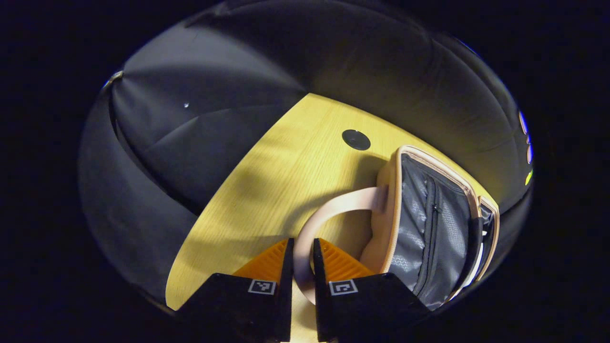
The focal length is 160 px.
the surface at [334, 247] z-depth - 11.9 cm
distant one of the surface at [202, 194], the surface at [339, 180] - the surface at [202, 194]
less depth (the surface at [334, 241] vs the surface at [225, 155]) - the surface at [334, 241]
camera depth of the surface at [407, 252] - 11.6 cm
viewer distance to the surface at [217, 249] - 13.5 cm
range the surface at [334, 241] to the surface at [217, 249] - 13.9 cm
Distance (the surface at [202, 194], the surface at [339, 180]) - 36.7 cm
